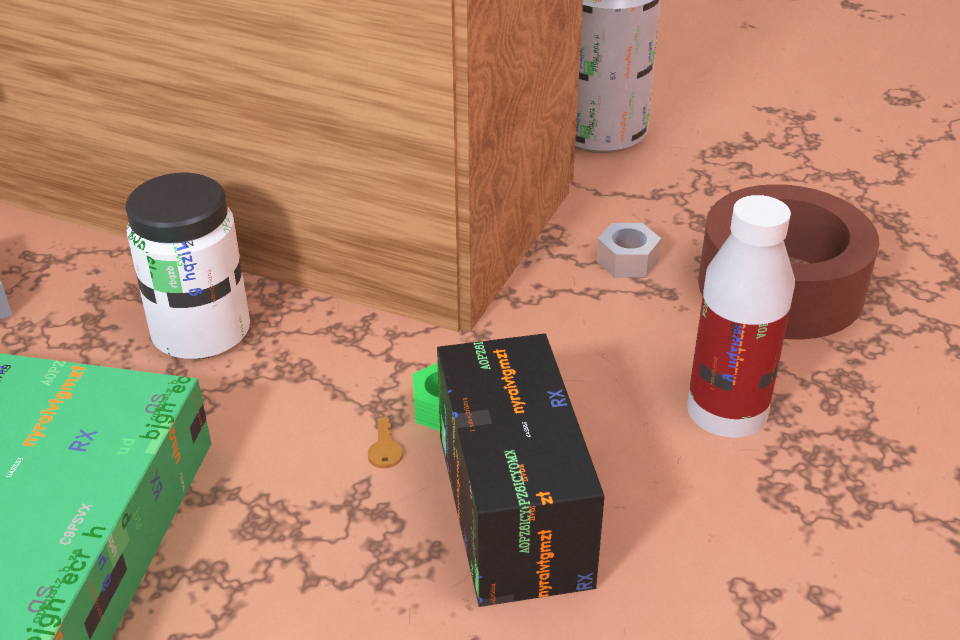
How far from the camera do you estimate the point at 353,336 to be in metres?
0.787

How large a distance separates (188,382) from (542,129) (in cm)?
30.4

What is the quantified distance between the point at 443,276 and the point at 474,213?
51 millimetres

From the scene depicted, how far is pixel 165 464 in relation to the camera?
64.3 cm

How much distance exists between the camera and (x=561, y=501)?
576mm

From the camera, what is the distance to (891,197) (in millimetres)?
914

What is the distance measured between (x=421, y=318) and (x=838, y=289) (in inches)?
10.67

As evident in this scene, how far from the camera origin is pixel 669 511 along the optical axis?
0.667m

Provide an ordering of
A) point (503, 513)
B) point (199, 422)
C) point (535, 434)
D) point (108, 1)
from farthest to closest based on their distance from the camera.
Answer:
1. point (108, 1)
2. point (199, 422)
3. point (535, 434)
4. point (503, 513)

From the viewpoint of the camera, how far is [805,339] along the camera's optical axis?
0.782 meters

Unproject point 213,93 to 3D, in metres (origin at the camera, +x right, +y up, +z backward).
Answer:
(-0.169, 0.144, -0.755)

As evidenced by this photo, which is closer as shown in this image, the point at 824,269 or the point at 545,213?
the point at 824,269

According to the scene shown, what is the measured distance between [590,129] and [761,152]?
0.467 ft

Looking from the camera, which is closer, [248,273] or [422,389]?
[422,389]

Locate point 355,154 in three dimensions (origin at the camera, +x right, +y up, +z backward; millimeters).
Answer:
(-77, 102, -736)

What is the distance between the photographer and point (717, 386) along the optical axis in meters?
0.692

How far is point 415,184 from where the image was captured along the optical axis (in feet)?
2.395
